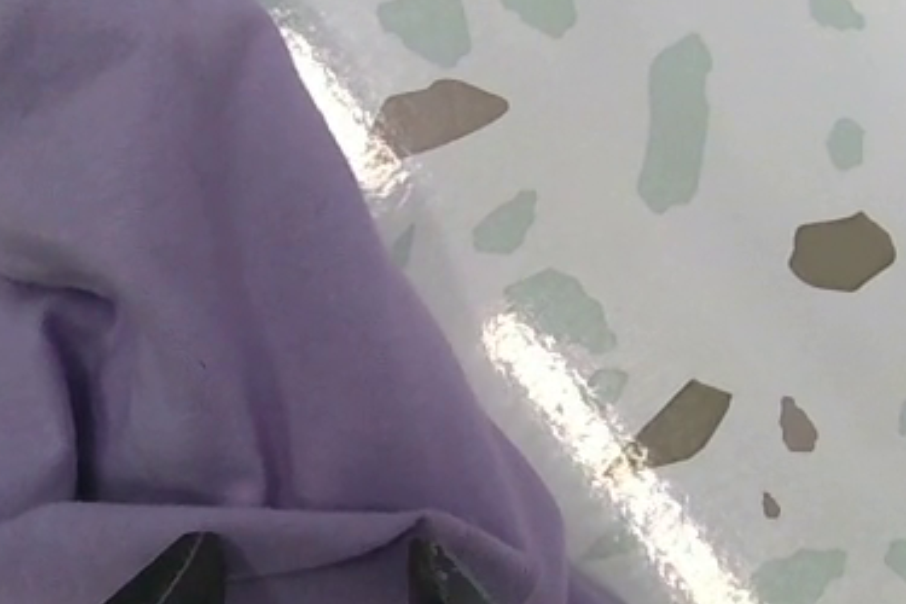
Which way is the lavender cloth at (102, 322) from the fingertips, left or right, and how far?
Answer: About 3.8 centimeters to the left.
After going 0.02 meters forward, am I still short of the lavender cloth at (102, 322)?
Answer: yes
